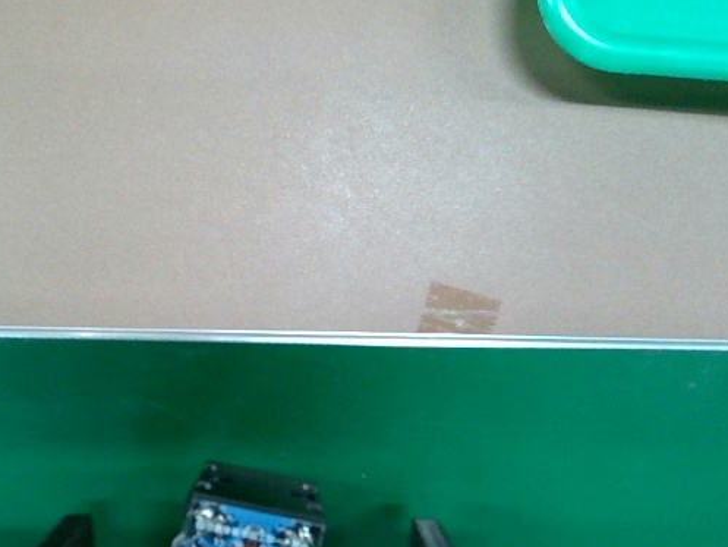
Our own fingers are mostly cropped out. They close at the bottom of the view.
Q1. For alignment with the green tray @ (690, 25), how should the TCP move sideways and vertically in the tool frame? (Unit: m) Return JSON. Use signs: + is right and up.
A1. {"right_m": 0.162, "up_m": 0.168}

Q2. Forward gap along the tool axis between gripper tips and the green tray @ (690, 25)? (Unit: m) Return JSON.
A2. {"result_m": 0.068}

